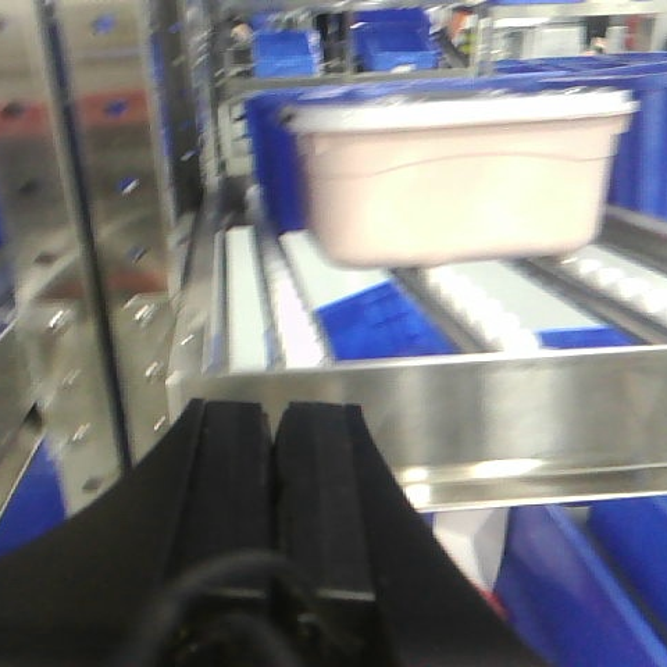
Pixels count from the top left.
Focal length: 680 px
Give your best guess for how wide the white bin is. About 0.158 m, judging by the image.
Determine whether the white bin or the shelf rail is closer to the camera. The shelf rail is closer to the camera.
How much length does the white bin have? About 0.298 m.
